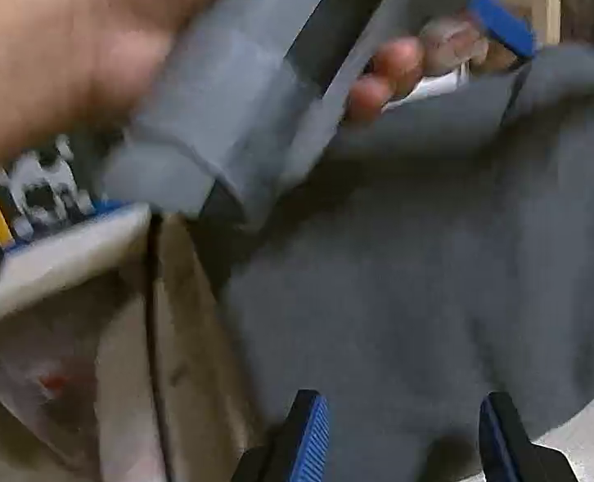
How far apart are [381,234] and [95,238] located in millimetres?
280

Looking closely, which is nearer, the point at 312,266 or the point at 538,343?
the point at 538,343

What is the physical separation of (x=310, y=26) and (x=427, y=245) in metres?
0.08

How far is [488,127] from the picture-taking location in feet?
0.68

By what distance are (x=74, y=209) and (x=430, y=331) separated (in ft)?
1.08

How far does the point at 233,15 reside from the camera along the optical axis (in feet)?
0.35

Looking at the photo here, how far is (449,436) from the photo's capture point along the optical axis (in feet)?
0.41

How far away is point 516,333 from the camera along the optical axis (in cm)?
13.9

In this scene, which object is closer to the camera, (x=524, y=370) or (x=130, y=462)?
(x=524, y=370)

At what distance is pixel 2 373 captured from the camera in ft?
1.28

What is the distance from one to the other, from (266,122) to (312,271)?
6.2 cm

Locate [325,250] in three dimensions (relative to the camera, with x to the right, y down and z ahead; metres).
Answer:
(0.009, 0.003, 0.170)

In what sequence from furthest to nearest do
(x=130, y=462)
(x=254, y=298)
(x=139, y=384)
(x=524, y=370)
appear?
1. (x=139, y=384)
2. (x=130, y=462)
3. (x=254, y=298)
4. (x=524, y=370)

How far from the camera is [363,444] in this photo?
124 mm

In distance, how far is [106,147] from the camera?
0.39m

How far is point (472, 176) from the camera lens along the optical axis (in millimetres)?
182

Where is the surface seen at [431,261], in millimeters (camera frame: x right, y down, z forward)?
(44, 6, 160)
